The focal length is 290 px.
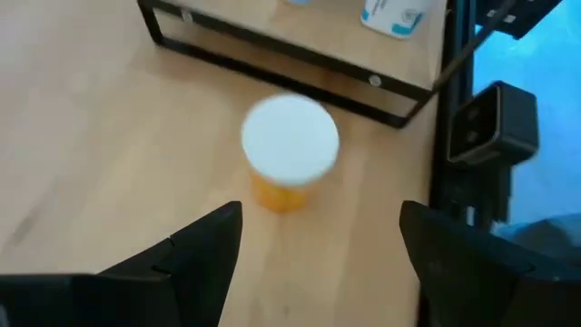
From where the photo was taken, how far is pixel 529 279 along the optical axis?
5.5 centimetres

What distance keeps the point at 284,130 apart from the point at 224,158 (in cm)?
7.6

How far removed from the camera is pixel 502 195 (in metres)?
0.166

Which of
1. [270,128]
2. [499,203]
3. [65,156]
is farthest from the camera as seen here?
[65,156]

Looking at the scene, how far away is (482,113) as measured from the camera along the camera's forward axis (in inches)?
7.23

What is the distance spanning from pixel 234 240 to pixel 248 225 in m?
0.088

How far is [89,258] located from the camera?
166 mm

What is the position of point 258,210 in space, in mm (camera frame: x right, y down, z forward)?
(-22, 28, 188)

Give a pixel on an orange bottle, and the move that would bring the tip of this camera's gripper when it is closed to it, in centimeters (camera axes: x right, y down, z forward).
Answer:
(290, 155), offset (-1.1, -2.4, 2.2)

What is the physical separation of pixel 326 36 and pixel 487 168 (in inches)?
5.14

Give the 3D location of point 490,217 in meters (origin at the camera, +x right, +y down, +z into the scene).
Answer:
(0.115, 0.030, 0.170)

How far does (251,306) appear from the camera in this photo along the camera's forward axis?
166 millimetres

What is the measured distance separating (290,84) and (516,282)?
0.641 feet

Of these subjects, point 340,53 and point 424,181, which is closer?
point 340,53

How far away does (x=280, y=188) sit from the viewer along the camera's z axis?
0.467 ft

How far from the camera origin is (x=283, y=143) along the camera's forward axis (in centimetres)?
13.4

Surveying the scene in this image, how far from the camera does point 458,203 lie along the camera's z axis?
19.8 centimetres

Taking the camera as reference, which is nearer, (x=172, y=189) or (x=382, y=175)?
(x=172, y=189)
